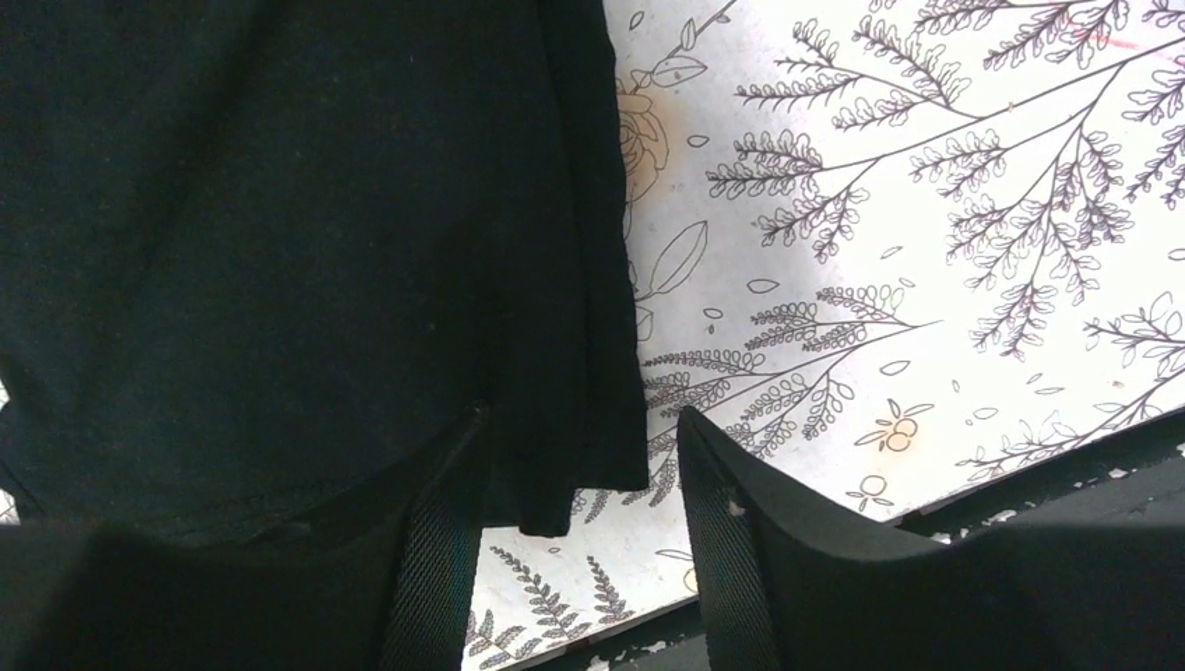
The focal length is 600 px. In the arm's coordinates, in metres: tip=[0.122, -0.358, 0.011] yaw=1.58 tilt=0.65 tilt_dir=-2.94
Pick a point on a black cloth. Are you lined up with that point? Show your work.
Black cloth: at (315, 178)
Spot straight below the gripper: (587, 415)
Offset right in the picture ~ -0.066 m
Offset up in the picture ~ 0.058 m
Picture right, in the arm's axes = (cos(yaw), sin(yaw)) = (cos(1.58), sin(1.58)) = (-0.009, 1.000)
Picture up, in the arm's axes = (-sin(yaw), cos(yaw)) = (-1.000, -0.009)
Move = offset right * picture right + offset up * picture up = -0.066 * (-0.009, 1.000) + 0.058 * (-1.000, -0.009) = (-0.057, -0.067) m
Goal = tip + move = (0.122, -0.358) + (-0.057, -0.067) = (0.065, -0.425) m
Length of the move = sqrt((-0.057)**2 + (-0.067)**2) = 0.088 m
Lined up (within 0.02 m)? 0.088 >= 0.02, so no
